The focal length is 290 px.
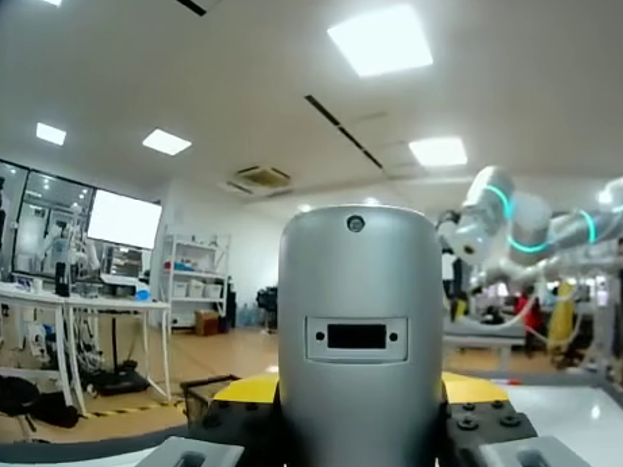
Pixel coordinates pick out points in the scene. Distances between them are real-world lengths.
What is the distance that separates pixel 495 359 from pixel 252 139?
13.322 feet

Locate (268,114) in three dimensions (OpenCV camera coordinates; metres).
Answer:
(-0.497, -1.259, 2.839)

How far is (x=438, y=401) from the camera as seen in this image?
68 mm

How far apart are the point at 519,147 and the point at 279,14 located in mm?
2876

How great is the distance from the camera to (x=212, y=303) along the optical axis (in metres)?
4.82

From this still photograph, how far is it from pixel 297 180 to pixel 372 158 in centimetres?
141.7

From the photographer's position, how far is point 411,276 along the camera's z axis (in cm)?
7.3

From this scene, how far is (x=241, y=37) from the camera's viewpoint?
1.79 metres

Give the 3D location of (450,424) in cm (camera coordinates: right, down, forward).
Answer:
(3.5, 5.2, 5.8)

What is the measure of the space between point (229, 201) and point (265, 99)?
3.05m

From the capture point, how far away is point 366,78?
2.17 m

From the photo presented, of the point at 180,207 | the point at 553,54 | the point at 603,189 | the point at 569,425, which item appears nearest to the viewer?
the point at 569,425

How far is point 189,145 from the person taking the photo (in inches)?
138.18

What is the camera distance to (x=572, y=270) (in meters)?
1.07

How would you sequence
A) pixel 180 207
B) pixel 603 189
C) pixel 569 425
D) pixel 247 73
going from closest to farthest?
pixel 569 425, pixel 247 73, pixel 603 189, pixel 180 207

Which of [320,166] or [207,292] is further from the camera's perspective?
[207,292]

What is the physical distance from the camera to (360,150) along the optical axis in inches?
133.90

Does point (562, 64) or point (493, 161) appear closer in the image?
point (562, 64)

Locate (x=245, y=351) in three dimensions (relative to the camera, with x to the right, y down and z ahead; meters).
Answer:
(-0.922, 1.520, 3.487)

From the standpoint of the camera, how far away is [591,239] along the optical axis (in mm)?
458

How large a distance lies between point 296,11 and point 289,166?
2.62 m

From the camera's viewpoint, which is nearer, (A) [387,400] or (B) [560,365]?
(A) [387,400]

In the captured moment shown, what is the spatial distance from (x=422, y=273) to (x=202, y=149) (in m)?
4.08
